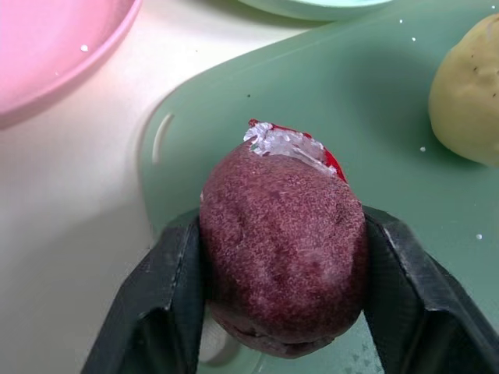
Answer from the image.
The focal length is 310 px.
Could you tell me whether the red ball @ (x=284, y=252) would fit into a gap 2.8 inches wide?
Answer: Yes
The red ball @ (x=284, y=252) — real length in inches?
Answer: Approximately 2.6 inches
